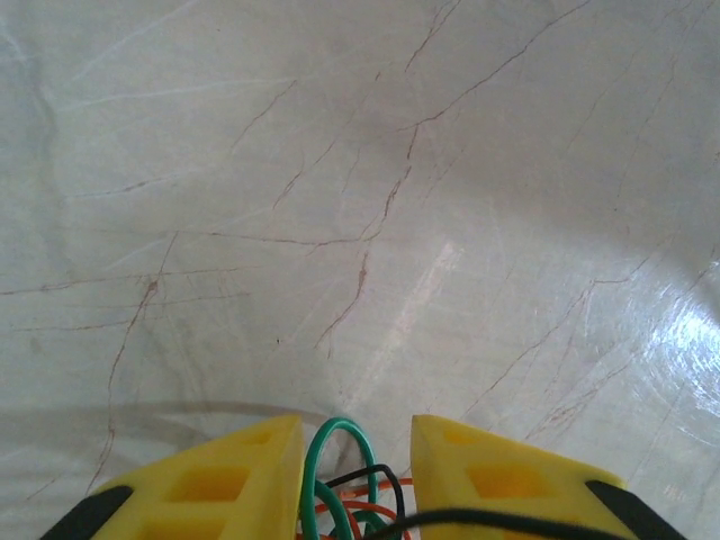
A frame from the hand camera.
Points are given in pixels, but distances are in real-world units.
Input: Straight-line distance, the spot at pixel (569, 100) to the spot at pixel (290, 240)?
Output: 10.4 cm.
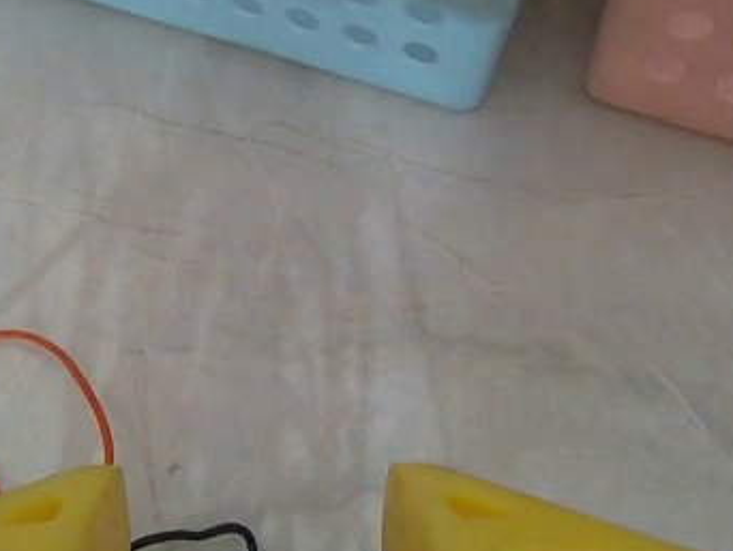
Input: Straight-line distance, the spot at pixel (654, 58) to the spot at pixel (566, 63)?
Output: 3.5 cm.
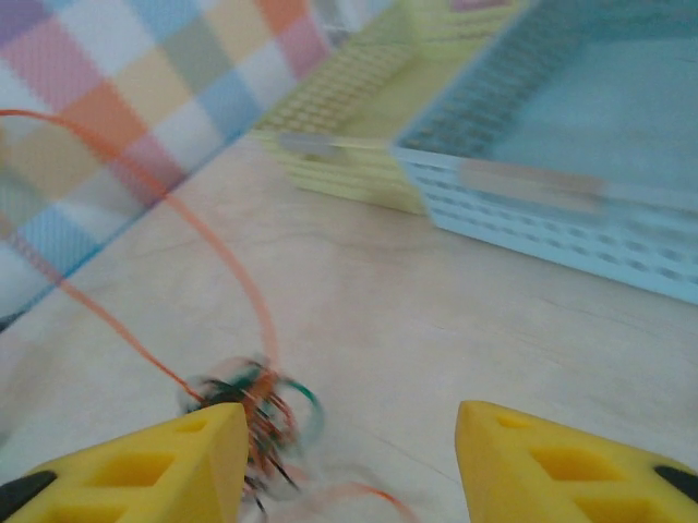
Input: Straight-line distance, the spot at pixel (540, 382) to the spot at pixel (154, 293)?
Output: 39.5 cm.
